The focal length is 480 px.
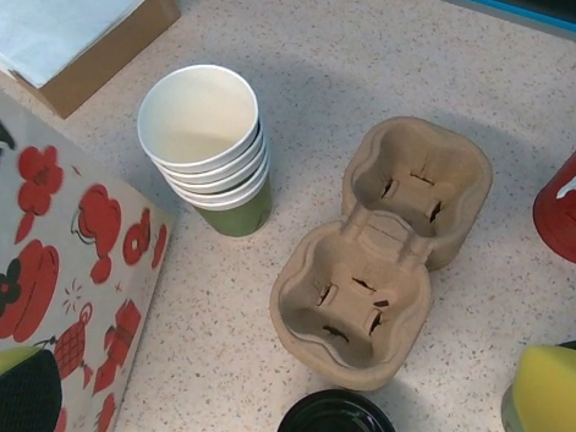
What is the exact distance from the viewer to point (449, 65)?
54.0 cm

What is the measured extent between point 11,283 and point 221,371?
0.223 meters

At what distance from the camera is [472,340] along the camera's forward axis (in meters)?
0.420

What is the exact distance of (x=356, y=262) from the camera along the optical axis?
1.244 ft

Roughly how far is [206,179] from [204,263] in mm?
156

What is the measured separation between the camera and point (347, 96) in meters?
0.537

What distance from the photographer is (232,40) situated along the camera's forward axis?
1.931ft

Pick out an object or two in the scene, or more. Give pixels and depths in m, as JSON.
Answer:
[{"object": "napkin box", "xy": [66, 10], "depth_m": 0.557}]

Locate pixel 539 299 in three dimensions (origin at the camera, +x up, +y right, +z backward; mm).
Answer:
(-73, 221, -428)

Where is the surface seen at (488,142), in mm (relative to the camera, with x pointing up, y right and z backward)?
(76, 207, -496)

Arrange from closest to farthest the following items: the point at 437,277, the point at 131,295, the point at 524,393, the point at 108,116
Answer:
the point at 524,393 → the point at 131,295 → the point at 437,277 → the point at 108,116

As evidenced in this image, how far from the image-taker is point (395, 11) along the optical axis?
1.908ft

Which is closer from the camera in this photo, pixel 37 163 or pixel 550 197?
pixel 37 163

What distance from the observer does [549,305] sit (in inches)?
16.75

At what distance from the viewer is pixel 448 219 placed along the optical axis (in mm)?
374

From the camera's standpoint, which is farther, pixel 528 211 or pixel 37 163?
pixel 528 211

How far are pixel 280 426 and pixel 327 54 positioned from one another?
40.8 centimetres

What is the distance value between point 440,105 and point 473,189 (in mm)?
181
